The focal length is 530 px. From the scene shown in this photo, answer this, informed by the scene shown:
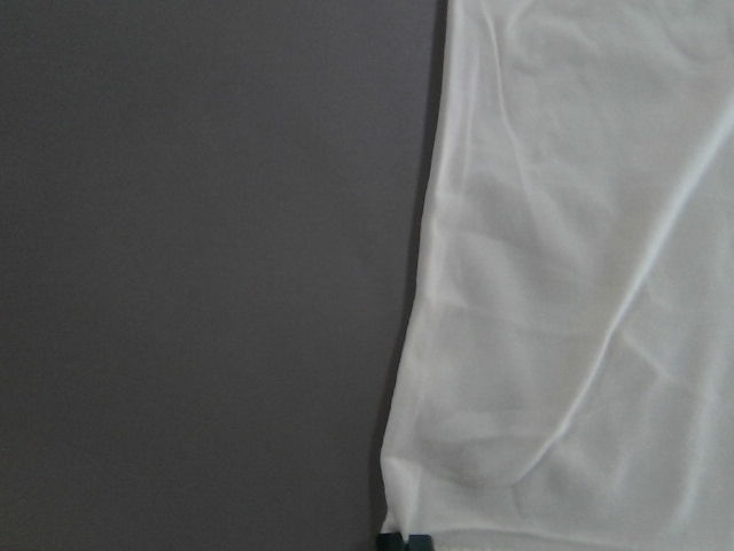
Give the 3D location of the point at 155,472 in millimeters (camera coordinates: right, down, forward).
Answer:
(-59, 54, 148)

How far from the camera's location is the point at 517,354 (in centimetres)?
16.5

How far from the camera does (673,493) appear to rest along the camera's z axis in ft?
0.563

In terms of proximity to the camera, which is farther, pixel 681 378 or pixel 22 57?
pixel 681 378

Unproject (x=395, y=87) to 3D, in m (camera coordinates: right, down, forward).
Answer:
(0.008, -0.058, 0.163)

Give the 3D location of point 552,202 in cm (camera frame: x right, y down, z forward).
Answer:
(5.8, -2.4, 16.8)

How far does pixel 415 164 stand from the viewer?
163 millimetres

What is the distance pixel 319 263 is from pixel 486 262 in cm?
5.1

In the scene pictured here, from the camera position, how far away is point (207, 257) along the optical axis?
0.499 feet

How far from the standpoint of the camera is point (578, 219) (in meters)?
0.170

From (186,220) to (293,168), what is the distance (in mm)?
34

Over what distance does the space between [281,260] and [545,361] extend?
3.42 inches

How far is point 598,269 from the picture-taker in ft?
0.558

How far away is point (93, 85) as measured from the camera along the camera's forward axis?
149 mm

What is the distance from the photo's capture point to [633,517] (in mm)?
169

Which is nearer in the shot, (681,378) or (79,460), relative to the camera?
(79,460)

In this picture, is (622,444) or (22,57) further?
(622,444)

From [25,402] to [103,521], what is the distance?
0.127 feet

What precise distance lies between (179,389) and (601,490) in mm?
133

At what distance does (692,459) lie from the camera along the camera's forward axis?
17.3 centimetres

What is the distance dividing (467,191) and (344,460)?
89 mm
